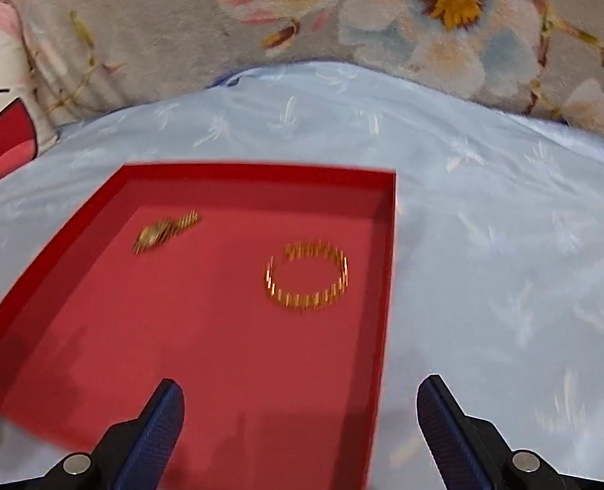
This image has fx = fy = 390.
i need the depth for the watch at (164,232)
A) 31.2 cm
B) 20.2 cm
A)
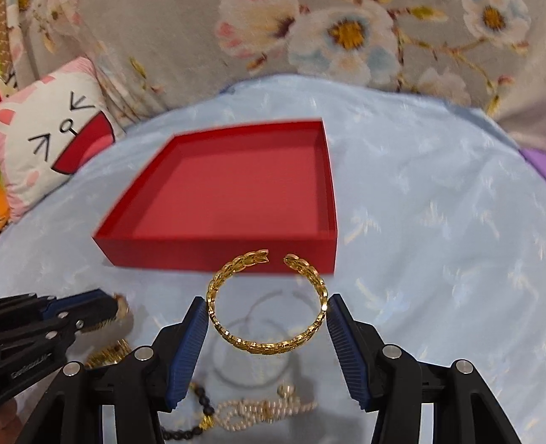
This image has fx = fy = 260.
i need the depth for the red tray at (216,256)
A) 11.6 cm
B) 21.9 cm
B)
